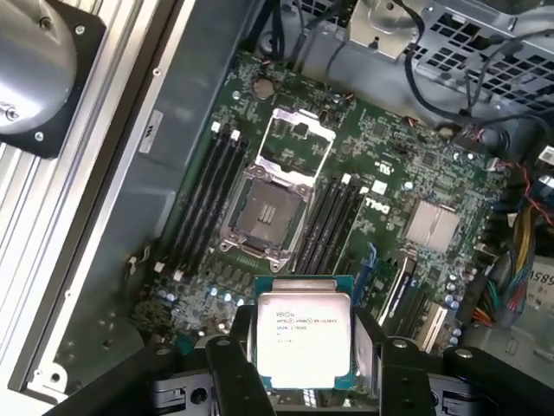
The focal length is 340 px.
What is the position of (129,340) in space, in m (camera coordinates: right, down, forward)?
(-0.124, 0.107, 0.283)

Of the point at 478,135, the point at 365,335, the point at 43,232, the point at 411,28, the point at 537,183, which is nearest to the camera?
the point at 365,335

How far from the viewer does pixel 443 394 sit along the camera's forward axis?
0.10 metres

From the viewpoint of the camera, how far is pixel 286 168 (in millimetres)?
345

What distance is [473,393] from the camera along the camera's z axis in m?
0.10

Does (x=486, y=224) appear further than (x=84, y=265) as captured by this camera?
Yes

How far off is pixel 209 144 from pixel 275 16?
0.15m

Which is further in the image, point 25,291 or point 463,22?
point 25,291

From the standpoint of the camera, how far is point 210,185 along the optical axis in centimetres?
34.2

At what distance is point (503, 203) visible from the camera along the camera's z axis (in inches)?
13.38

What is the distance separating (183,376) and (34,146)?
362 millimetres

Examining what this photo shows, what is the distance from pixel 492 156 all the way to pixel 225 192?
0.28m

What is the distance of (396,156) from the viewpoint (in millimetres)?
346

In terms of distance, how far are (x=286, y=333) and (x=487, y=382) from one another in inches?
3.14

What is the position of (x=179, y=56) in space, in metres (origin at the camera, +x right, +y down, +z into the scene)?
(-0.059, -0.093, 0.204)

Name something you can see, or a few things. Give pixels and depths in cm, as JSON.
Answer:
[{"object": "open socket", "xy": [264, 212], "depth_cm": 34.3}, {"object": "cpu", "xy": [303, 339], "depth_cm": 15.2}]

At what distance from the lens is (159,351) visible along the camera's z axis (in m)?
0.10

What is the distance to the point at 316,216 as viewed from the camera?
34.2cm
